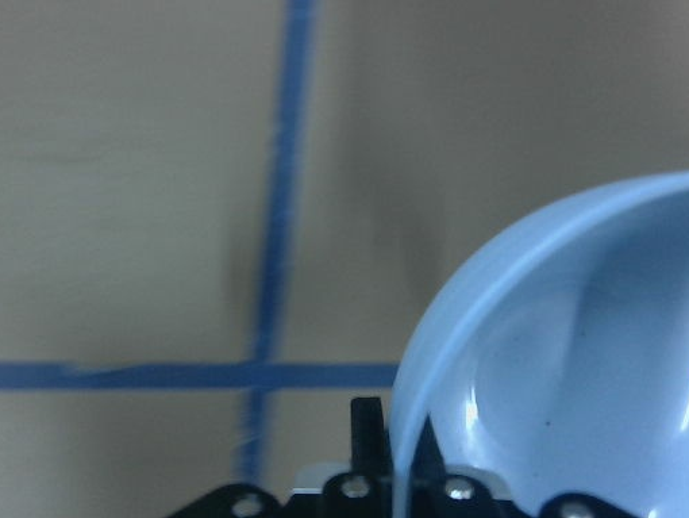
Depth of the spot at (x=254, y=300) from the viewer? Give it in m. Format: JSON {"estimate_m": 0.239}
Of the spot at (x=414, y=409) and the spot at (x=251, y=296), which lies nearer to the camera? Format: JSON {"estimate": "spot at (x=414, y=409)"}
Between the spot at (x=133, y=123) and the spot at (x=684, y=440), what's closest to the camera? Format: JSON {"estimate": "spot at (x=684, y=440)"}
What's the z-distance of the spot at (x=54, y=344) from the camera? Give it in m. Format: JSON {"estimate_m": 0.226}
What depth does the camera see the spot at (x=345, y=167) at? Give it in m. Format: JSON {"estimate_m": 0.236}
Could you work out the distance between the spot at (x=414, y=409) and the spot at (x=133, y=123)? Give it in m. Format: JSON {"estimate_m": 0.143}
